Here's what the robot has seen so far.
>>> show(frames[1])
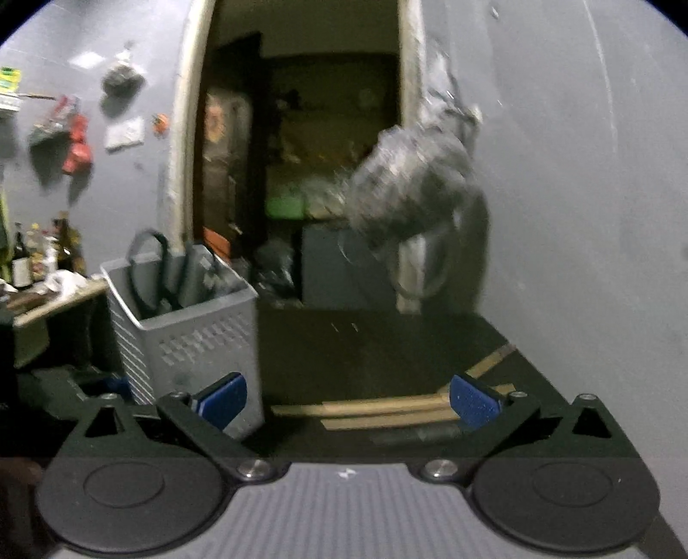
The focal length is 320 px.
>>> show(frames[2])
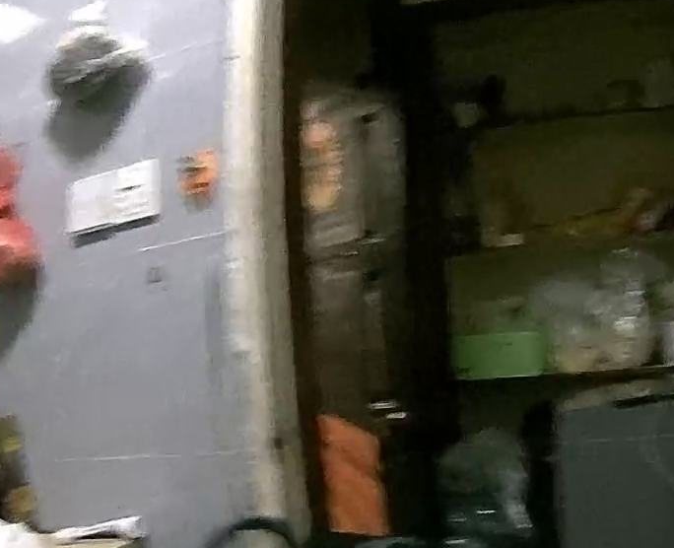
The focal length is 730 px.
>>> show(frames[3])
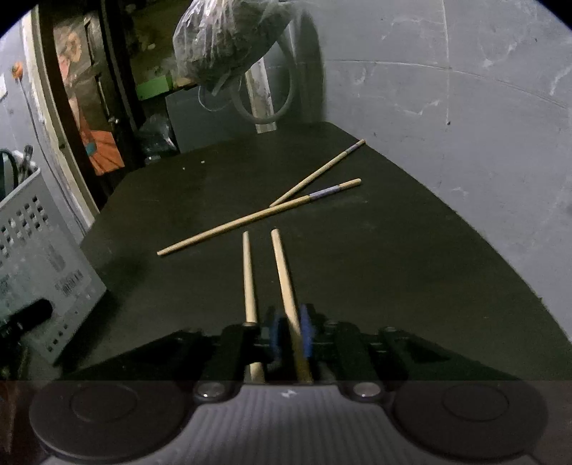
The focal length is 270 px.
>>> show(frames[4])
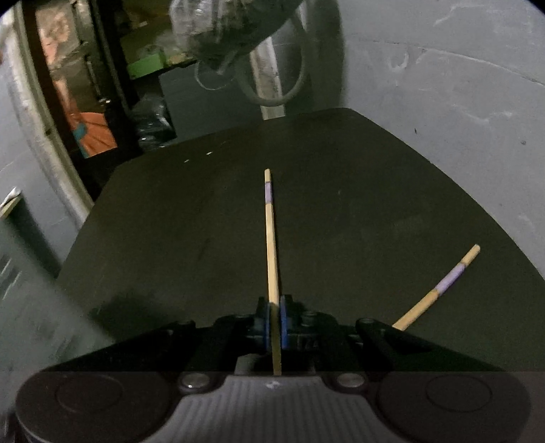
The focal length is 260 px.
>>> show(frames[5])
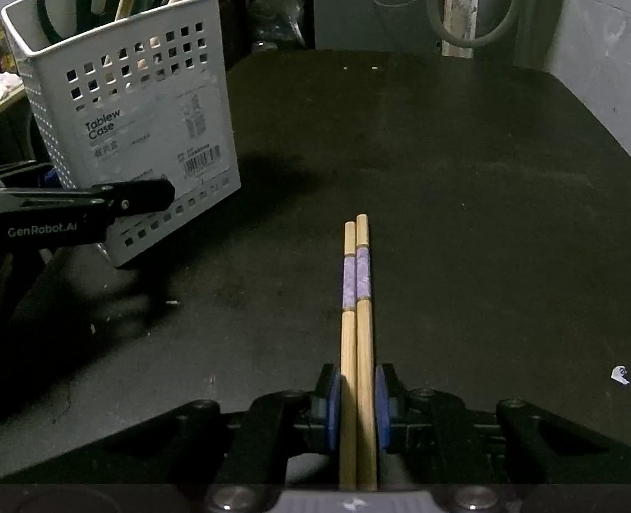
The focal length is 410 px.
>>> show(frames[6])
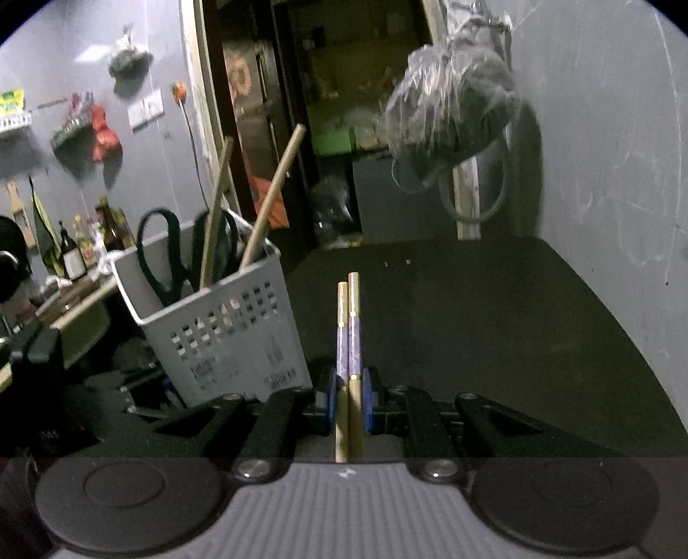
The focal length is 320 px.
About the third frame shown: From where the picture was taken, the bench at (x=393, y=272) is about 0.193 m away.
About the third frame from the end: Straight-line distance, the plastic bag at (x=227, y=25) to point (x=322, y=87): 0.318 m.
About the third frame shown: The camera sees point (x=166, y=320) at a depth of 0.190 m.
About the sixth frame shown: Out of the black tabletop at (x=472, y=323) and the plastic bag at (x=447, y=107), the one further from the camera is the plastic bag.
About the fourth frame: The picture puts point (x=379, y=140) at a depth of 0.345 m.
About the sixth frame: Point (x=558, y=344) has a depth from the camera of 0.287 m.
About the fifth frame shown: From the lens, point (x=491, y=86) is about 0.461 m away.
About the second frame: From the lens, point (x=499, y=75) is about 2.195 m away.
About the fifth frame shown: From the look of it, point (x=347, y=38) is 1.117 m from the camera.
